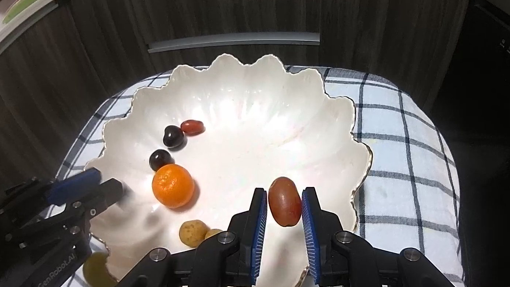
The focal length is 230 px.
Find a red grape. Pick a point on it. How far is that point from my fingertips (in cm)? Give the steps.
Where the fingertips would meet: pixel (285, 195), depth ≈ 12.9 cm
Red grape: pixel (285, 201), depth ≈ 11.4 cm
Forward = object depth - fingertip depth = 11.4 - 12.9 = -1.5 cm
Right of the fingertips ≈ 0.0 cm
Down from the fingertips ≈ -0.1 cm
Straight-line distance = √(forward² + right² + down²) = √((-1.5)² + 0.0² + (-0.1)²) = 1.5 cm
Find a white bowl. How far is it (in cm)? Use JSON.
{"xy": [244, 96], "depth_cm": 28.8}
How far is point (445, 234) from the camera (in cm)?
16.8
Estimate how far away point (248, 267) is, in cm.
6.7
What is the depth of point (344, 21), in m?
0.536
